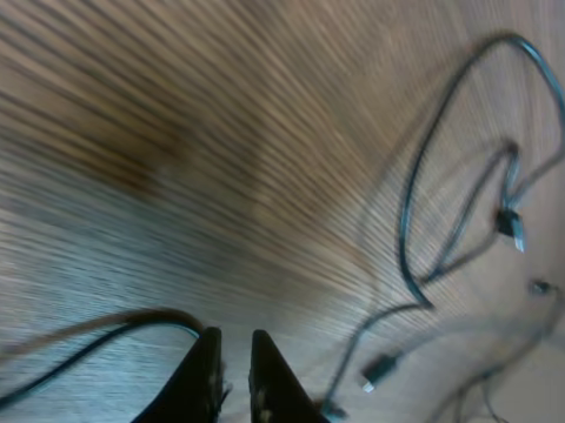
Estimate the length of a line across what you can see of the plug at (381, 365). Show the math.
Real span ≈ 3.1 cm
Edge pixels: (363, 384), (392, 355)
Span in pixels = √((392 − 363)² + (384 − 355)²) = 41 px
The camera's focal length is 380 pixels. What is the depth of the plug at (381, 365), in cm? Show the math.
Distance from the camera = focal length × real span / span in pixels = 380 × 3.1 / 41 = 28.7 cm
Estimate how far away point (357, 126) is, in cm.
13.3
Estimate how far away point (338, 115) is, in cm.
12.6
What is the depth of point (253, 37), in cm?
9.6
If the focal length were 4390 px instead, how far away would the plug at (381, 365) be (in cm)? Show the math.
Distance from the camera = focal length × real span / span in pixels = 4390 × 3.1 / 41 = 331.9 cm
